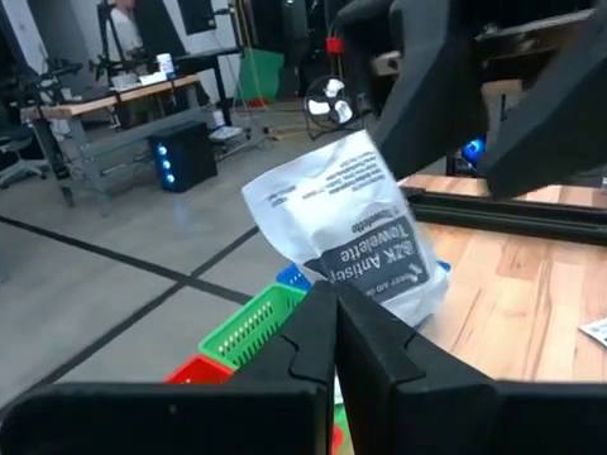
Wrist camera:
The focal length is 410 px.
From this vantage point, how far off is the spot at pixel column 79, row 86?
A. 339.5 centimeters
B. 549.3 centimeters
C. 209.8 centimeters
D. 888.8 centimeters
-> A. 339.5 centimeters
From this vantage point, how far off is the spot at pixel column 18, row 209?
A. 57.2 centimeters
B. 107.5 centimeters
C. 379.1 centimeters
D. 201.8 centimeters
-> C. 379.1 centimeters
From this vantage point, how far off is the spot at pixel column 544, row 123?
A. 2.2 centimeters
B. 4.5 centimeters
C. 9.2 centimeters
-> C. 9.2 centimeters
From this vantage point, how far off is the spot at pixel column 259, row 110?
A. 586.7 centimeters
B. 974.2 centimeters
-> A. 586.7 centimeters
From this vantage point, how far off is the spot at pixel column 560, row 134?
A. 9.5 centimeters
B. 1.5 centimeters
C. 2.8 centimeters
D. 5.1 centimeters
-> A. 9.5 centimeters
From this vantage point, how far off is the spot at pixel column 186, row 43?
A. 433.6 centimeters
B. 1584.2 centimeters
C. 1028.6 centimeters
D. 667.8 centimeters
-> A. 433.6 centimeters
